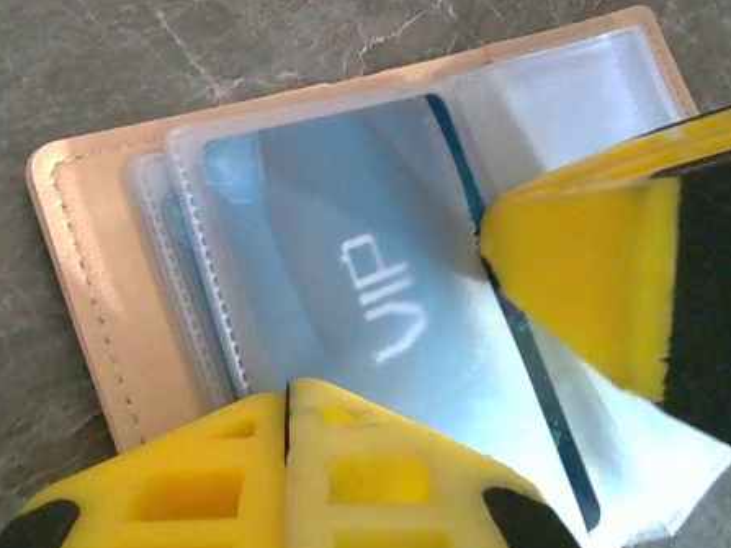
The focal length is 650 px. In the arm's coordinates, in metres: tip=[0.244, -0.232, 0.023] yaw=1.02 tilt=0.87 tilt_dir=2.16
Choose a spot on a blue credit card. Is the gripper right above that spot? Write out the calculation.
Blue credit card: pixel (347, 262)
Spot straight below the gripper: (259, 417)
Offset right in the picture ≈ 0.013 m
Offset up in the picture ≈ 0.026 m
Picture right, in the arm's axes = (cos(yaw), sin(yaw)) = (cos(1.02), sin(1.02)) = (0.523, 0.852)
Picture up, in the arm's axes = (-sin(yaw), cos(yaw)) = (-0.852, 0.523)
Move = offset right * picture right + offset up * picture up = 0.013 * (0.523, 0.852) + 0.026 * (-0.852, 0.523) = (-0.015, 0.025) m
New position = tip + move = (0.244, -0.232) + (-0.015, 0.025) = (0.229, -0.207) m
Length of the move = sqrt((-0.015)^2 + 0.025^2) = 0.029 m
Lined up (within 0.02 m)? 0.029 >= 0.02, so no
